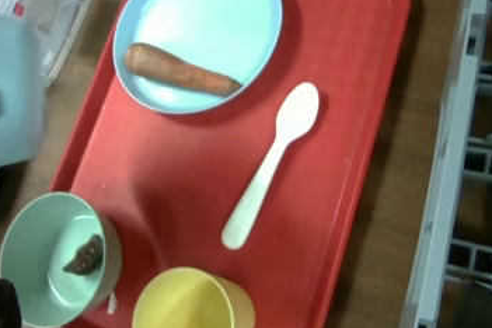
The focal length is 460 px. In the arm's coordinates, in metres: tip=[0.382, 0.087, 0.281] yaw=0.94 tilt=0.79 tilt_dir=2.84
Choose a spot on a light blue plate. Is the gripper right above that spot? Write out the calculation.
Light blue plate: pixel (203, 9)
Going straight down, the gripper lands at: (349, 288)
Gap right in the picture ~ -0.131 m
Gap up in the picture ~ 0.277 m
Picture right, in the arm's axes = (cos(yaw), sin(yaw)) = (cos(0.94), sin(0.94)) = (0.590, 0.808)
Picture up, in the arm's axes = (-sin(yaw), cos(yaw)) = (-0.808, 0.590)
Move = gap right * picture right + gap up * picture up = -0.131 * (0.590, 0.808) + 0.277 * (-0.808, 0.590) = (-0.301, 0.058) m
New position = tip + move = (0.382, 0.087) + (-0.301, 0.058) = (0.081, 0.145) m
Length of the move = sqrt((-0.301)**2 + 0.058**2) = 0.307 m
Lined up (within 0.02 m)? 0.307 >= 0.02, so no
